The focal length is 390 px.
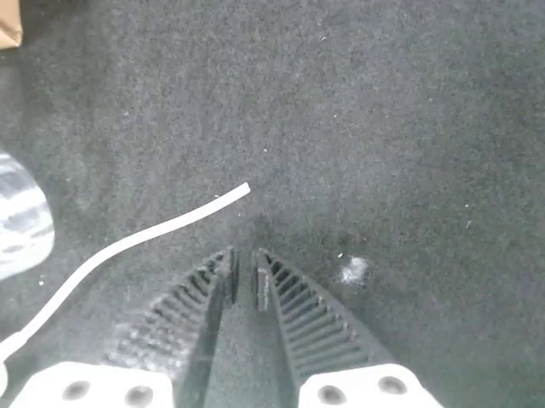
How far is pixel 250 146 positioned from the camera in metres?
0.142

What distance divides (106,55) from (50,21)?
0.084 feet

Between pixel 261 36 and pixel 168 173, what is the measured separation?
0.062m

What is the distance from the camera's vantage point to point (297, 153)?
5.60 inches

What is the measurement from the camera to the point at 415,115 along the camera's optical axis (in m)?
0.139

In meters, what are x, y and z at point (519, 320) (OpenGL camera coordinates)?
(0.089, -0.043, -0.138)

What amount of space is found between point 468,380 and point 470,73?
0.109m

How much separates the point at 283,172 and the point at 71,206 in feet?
0.258

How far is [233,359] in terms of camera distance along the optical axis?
0.139m

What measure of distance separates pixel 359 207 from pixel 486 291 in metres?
0.054

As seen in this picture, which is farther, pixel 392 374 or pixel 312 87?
pixel 312 87

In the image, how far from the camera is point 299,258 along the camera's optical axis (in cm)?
14.1

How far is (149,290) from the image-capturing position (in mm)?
140

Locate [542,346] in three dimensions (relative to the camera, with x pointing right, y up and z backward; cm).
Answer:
(9.7, -5.2, -13.6)

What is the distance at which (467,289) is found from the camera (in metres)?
0.139

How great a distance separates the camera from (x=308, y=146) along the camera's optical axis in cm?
14.2

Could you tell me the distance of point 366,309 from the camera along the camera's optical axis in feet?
0.457

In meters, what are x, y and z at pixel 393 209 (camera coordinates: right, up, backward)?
(0.046, -0.004, -0.141)

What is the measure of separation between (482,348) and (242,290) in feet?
0.287

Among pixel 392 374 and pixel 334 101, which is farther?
pixel 334 101
